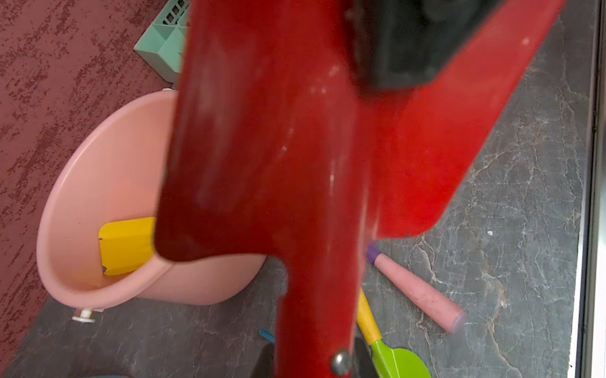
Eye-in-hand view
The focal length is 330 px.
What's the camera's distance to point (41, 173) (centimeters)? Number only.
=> 55.5
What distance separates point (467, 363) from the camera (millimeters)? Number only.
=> 316
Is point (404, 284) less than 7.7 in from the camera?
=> no
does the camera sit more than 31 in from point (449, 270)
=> no
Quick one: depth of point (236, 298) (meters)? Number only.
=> 0.437
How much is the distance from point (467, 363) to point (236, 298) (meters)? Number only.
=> 0.273
